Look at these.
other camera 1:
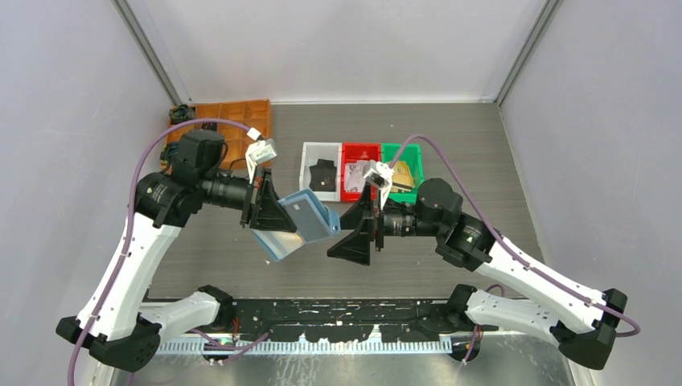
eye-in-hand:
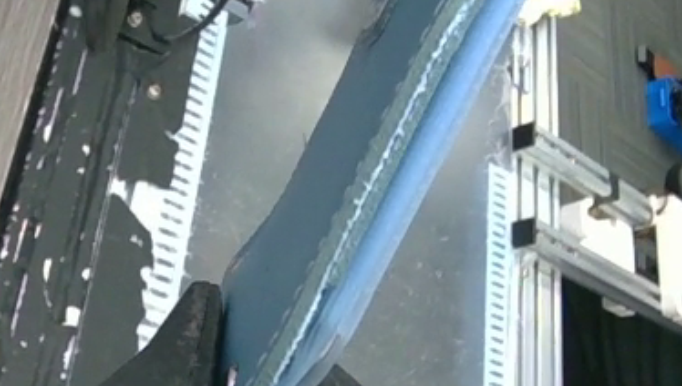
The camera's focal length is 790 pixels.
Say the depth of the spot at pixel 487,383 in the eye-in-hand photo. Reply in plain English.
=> Estimated at 29.7 in.
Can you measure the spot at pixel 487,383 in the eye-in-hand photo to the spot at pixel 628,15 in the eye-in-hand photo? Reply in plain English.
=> My estimate is 115.7 in.
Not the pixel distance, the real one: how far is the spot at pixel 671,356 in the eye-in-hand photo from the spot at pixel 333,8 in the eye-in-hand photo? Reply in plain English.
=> Roughly 26.7 in in a straight line.
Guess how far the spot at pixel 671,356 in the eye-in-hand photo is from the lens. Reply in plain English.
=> Roughly 42.7 in from the viewpoint.
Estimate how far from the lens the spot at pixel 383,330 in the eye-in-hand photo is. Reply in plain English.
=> It's 26.5 in away.
